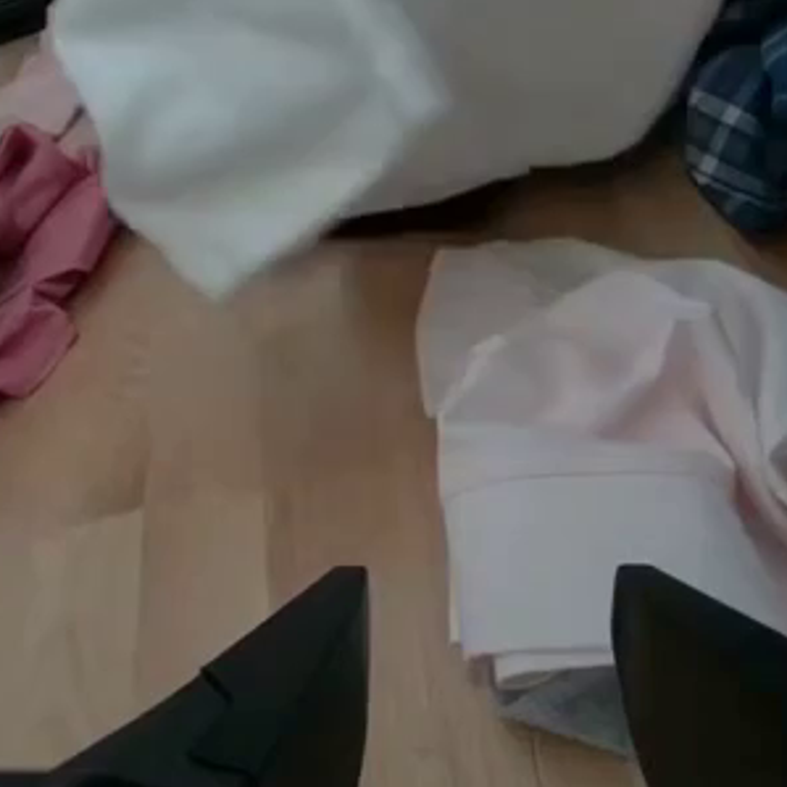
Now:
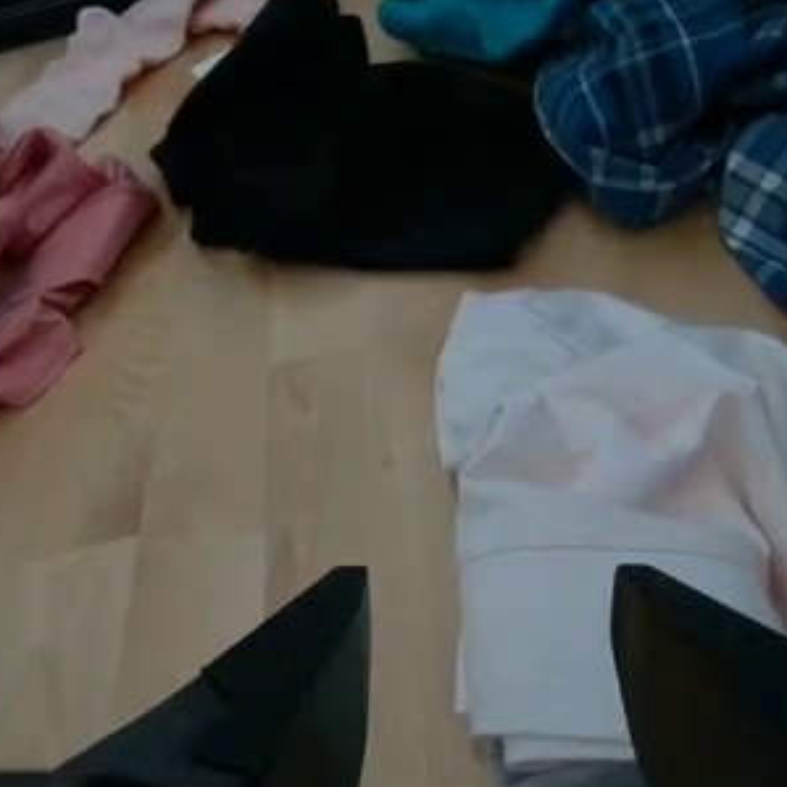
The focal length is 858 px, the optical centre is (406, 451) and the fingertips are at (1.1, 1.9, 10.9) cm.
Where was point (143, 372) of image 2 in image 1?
[137, 353]
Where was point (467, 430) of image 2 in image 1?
[445, 380]
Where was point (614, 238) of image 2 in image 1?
[584, 184]
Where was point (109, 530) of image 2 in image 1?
[114, 506]
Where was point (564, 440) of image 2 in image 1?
[534, 380]
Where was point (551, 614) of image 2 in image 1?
[531, 541]
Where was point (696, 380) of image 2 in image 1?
[655, 312]
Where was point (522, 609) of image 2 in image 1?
[503, 539]
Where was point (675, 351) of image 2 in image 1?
[635, 287]
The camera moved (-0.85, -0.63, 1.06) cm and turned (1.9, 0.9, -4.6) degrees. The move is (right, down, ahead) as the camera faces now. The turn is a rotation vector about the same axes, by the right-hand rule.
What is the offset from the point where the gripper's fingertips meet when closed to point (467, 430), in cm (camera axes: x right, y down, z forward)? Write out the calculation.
Match in image 1: (445, 380)
Lens distortion: small
With the camera's turn undone = (445, 380) rotated by (-1.9, -0.9, 4.6) degrees = (436, 411)
Disparity in x = 436 - 467 = -31 px
Pixels from centre = 436 - 406 = 30 px
Depth = (focal length * move right - pixels from centre * move ahead) / disparity = (858 * (-0.85) - 30 * 1.06) / (-31) = (-729.3 - 31.8) / (-31) = -761.1 / (-31) = 24.6 cm
Right of the camera = (x - centre x) * depth / focal length = (467 - 406) * 24.6 / 858 = 1.7 cm
Down from the camera = (y - centre y) * depth / focal length = (430 - 451) * 24.6 / 858 = -0.6 cm
From the fingertips = (right, down, depth) - fingertips = (1.7, -0.6, 24.6) - (1.1, 1.9, 10.9) = (0.6, -2.5, 13.7) cm
Is that point where the fingertips would close? no
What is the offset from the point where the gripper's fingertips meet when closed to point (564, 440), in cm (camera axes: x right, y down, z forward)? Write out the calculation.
Match in image 1: (534, 380)
Lens distortion: small
With the camera's turn undone = (534, 380) rotated by (-1.9, -0.9, 4.6) degrees = (524, 419)
Disparity in x = 524 - 564 = -40 px
Pixels from centre = 524 - 406 = 118 px
Depth = (focal length * move right - pixels from centre * move ahead) / disparity = (858 * (-0.85) - 118 * 1.06) / (-40) = (-729.3 - 125.08) / (-40) = -854.38 / (-40) = 21.4 cm
Right of the camera = (x - centre x) * depth / focal length = (564 - 406) * 21.4 / 858 = 3.9 cm
Down from the camera = (y - centre y) * depth / focal length = (440 - 451) * 21.4 / 858 = -0.3 cm
From the fingertips = (right, down, depth) - fingertips = (3.9, -0.3, 21.4) - (1.1, 1.9, 10.9) = (2.8, -2.2, 10.5) cm
Is that point where the fingertips would close? no
